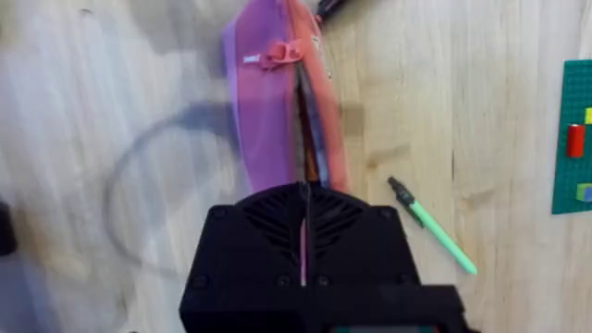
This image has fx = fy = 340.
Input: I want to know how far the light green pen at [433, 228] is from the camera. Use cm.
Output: Maybe 34.4 cm.
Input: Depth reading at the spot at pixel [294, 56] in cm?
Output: The camera is 21.2 cm from the spot at pixel [294, 56].
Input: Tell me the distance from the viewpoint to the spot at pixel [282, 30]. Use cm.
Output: Approximately 21.1 cm.
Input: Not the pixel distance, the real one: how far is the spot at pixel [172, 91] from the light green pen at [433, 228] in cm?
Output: It's about 28.2 cm.
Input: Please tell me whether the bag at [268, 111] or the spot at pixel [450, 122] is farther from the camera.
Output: Probably the spot at pixel [450, 122].
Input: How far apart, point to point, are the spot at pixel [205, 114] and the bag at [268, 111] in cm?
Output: Best guess: 9.1 cm.
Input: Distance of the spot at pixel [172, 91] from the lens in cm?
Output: 29.2 cm or so.
